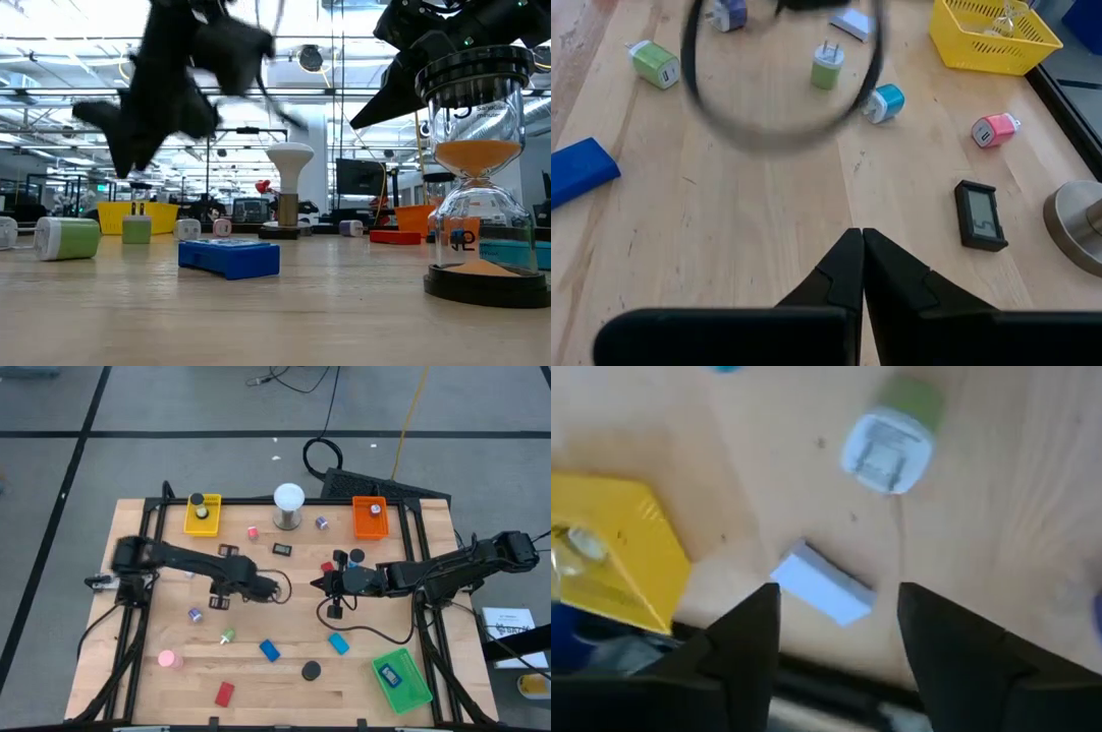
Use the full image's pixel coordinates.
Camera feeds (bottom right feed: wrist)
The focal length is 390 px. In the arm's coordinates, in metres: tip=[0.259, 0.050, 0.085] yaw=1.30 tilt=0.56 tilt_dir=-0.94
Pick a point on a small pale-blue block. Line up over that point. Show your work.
Small pale-blue block: at (824, 585)
Going straight down, the gripper lands at: (901, 431)
Error right in the picture: about -0.029 m
Error up in the picture: about -0.115 m
Picture right, in the arm's axes = (cos(yaw), sin(yaw)) = (cos(1.30), sin(1.30)) = (0.267, 0.964)
Picture up, in the arm's axes = (-sin(yaw), cos(yaw)) = (-0.964, 0.267)
Move = error right * picture right + error up * picture up = -0.029 * (0.267, 0.964) + (-0.115) * (-0.964, 0.267) = (0.103, -0.059) m
Goal = tip + move = (0.259, 0.050) + (0.103, -0.059) = (0.362, -0.009) m
Distance to move = sqrt(0.103^2 + (-0.059)^2) = 0.119 m
Already lined up (within 0.02 m)? 0.119 >= 0.02, so no
